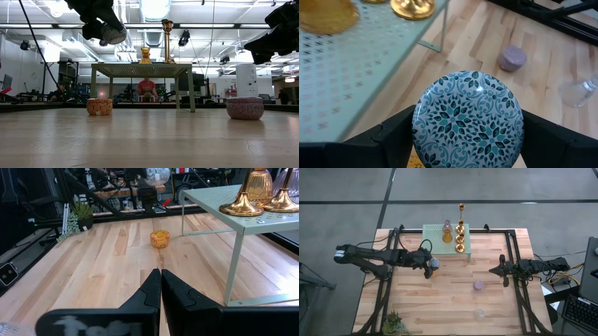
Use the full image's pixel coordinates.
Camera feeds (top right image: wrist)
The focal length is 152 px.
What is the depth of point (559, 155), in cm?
6.2
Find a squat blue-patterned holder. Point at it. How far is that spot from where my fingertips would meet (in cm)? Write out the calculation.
Where the fingertips would meet: pixel (464, 111), depth: about 11.0 cm
Squat blue-patterned holder: pixel (469, 118), depth: about 7.9 cm
Forward = object depth - fingertip depth = 7.9 - 11.0 = -3.1 cm
Right of the fingertips: about 0.0 cm
Down from the fingertips: about -0.2 cm
Total distance = sqrt(forward^2 + right^2 + down^2) = sqrt((-3.1)^2 + 0.0^2 + (-0.2)^2) = 3.1 cm
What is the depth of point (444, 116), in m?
0.079
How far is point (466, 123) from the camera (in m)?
0.078
